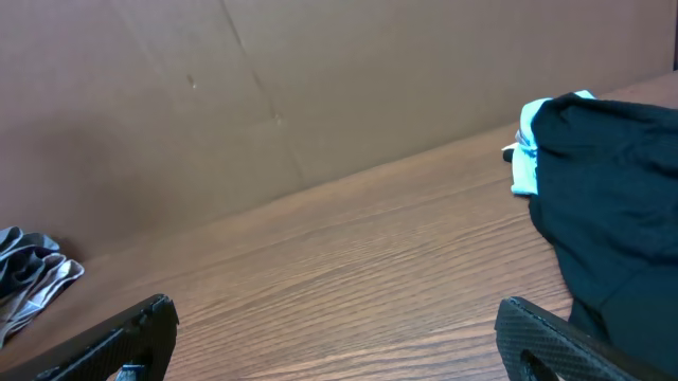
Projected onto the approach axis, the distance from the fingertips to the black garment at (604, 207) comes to 19.5 centimetres.
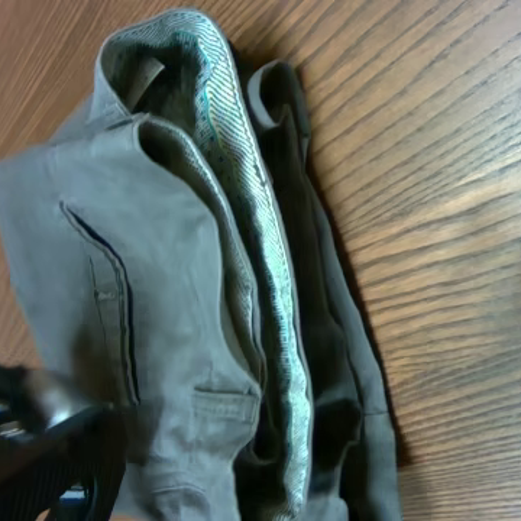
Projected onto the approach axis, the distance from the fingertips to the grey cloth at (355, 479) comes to 9.9 centimetres.
